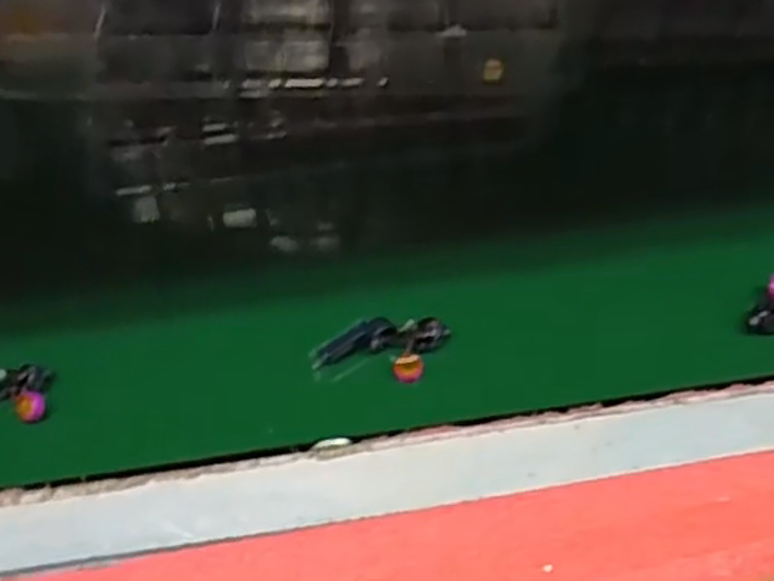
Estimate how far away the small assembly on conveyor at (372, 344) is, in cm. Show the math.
Endpoints: (311, 352), (451, 335)
Physical size ≈ 6.3 cm
Apparent size = √((451 - 311)² + (352 - 335)²) = 141 px
Focal length ≈ 900 px
Distance = focal length · physical size / apparent size = 900 · 6.3 / 141 = 40.2 cm
